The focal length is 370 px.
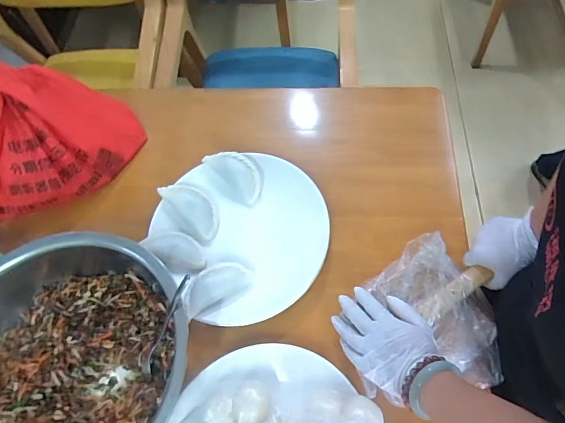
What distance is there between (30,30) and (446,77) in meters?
1.825

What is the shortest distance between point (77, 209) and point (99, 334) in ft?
0.811

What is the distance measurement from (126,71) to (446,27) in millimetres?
1376

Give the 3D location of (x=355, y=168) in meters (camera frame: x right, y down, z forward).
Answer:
(0.141, -0.081, 0.690)

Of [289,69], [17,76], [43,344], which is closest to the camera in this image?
[43,344]

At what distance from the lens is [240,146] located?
2.426ft

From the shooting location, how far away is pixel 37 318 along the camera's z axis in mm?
579

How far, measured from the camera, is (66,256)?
0.608 m

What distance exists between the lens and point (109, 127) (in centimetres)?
71.3

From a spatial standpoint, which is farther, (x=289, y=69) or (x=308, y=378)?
(x=289, y=69)

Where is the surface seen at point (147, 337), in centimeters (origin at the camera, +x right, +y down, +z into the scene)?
(-19.2, 18.2, 57.3)

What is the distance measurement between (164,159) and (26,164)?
0.208 meters

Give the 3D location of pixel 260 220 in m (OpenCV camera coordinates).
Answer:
(-0.035, 0.015, 0.651)

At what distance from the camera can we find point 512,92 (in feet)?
5.538

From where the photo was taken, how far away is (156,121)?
772mm

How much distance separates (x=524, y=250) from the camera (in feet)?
1.509

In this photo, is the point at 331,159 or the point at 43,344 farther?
the point at 331,159

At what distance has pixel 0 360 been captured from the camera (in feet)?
1.760

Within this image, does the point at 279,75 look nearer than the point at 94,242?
No

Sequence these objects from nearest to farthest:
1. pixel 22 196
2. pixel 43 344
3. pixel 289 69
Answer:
1. pixel 43 344
2. pixel 22 196
3. pixel 289 69

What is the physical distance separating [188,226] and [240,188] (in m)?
0.106

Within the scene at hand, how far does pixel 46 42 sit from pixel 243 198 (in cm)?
157.4

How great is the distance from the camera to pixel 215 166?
670 millimetres
